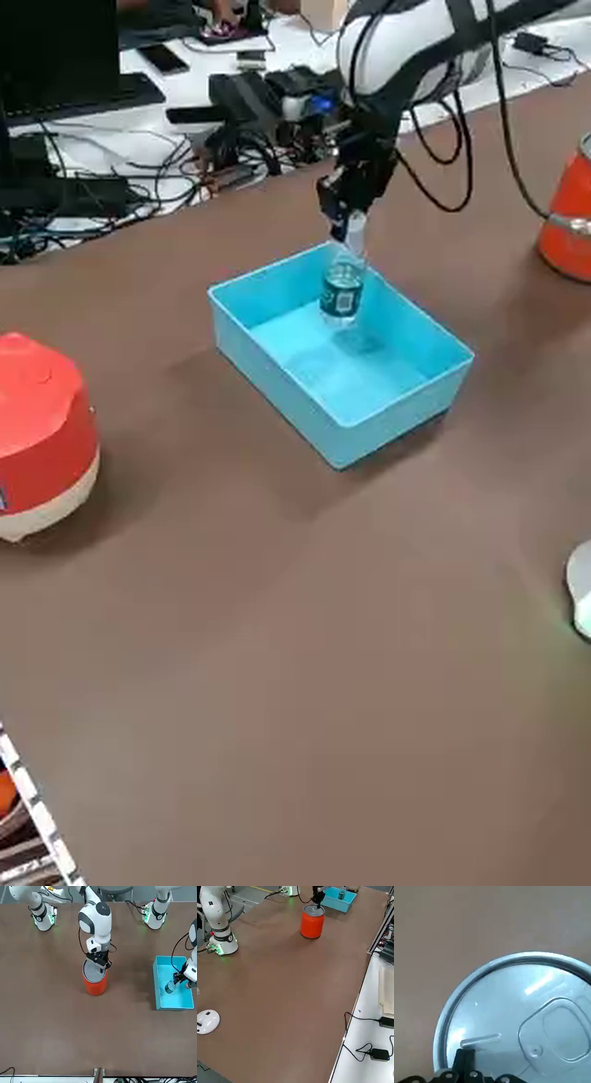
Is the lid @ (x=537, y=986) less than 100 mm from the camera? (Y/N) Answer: N
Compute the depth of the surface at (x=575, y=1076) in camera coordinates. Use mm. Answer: 165 mm or so.
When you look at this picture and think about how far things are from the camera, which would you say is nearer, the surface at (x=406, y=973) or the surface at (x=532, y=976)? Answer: The surface at (x=532, y=976) is nearer the lens.
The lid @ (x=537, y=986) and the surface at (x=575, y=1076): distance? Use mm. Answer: 83 mm or so.
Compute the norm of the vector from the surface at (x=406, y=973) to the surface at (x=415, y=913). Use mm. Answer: My estimate is 126 mm.
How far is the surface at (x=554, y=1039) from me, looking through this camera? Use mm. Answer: Roughly 170 mm from the viewpoint.
